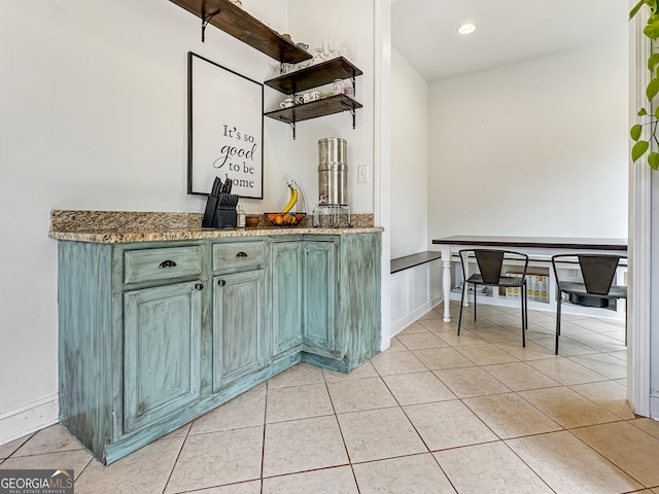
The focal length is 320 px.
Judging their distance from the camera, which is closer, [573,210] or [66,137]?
[66,137]

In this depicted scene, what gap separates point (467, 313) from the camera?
3.57m

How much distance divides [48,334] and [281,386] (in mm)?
1188

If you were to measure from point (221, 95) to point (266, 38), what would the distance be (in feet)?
1.77

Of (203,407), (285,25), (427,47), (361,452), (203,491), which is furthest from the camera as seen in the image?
(427,47)

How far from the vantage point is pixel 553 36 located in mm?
3352

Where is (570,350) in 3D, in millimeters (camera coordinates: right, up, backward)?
(1860, -797, -2479)

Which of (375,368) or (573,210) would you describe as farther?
(573,210)

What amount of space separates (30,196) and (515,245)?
10.4 ft

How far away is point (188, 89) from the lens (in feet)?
6.59

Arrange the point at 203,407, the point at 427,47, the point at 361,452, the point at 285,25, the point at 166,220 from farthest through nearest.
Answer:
1. the point at 427,47
2. the point at 285,25
3. the point at 166,220
4. the point at 203,407
5. the point at 361,452

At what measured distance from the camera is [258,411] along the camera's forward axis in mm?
1649

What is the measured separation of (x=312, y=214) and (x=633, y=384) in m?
2.21

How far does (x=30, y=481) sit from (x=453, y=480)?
5.17 ft

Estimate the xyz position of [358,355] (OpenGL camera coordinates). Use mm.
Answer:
(198, -735, -2176)

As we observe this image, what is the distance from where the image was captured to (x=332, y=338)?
208 cm

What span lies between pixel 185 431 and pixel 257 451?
1.27ft

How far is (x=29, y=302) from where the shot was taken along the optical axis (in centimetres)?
146

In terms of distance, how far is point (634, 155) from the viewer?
1.43 meters

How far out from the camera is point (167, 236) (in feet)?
4.50

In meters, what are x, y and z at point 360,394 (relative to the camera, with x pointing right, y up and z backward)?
(0.18, -0.84, -1.82)

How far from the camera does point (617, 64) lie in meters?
3.38

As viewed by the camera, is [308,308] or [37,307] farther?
[308,308]
